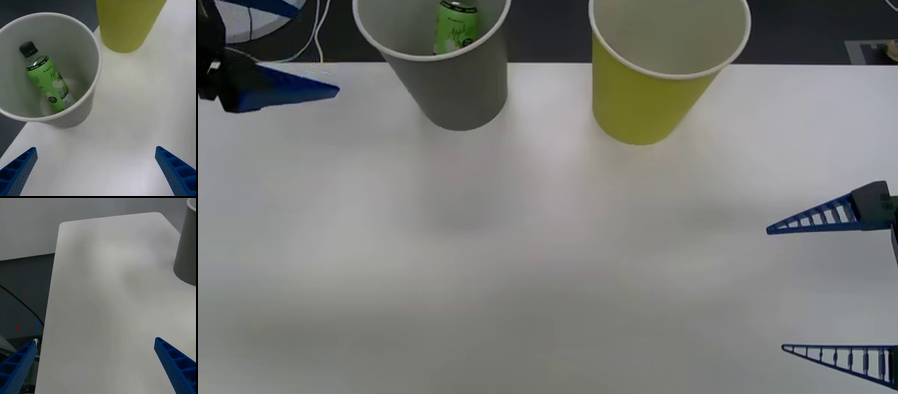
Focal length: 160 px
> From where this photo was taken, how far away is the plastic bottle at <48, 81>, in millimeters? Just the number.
349
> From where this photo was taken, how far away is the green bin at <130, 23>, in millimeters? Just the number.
405
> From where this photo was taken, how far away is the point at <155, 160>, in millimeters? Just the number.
431
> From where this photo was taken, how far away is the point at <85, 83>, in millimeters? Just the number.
478
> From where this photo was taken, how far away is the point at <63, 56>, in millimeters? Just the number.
408
